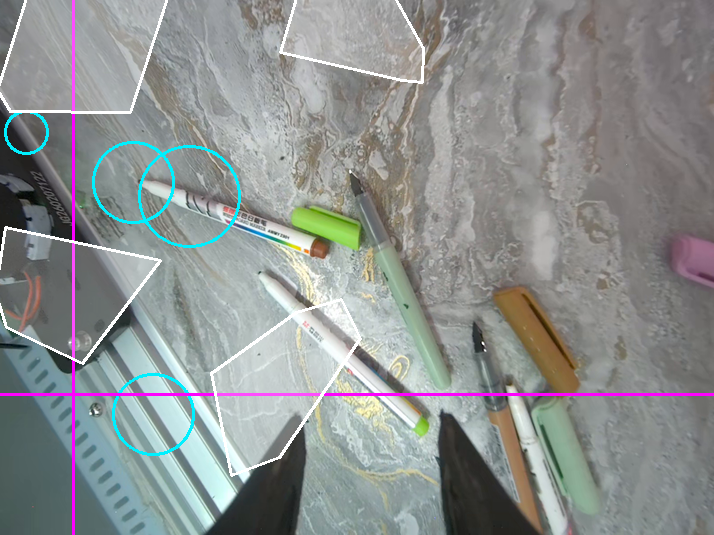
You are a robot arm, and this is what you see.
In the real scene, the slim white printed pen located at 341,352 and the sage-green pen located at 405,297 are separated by 49 millimeters, point to point.
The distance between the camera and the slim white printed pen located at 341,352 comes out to 175 millimeters.
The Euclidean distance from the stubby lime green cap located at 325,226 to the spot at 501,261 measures 97 millimeters.
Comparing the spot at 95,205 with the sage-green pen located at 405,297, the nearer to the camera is the sage-green pen located at 405,297.
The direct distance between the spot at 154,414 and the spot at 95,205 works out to 145 millimeters.
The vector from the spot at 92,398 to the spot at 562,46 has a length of 366 millimeters.
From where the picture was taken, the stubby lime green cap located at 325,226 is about 168 millimeters away.
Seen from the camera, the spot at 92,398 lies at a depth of 235 millimeters.
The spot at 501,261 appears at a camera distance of 158 millimeters.
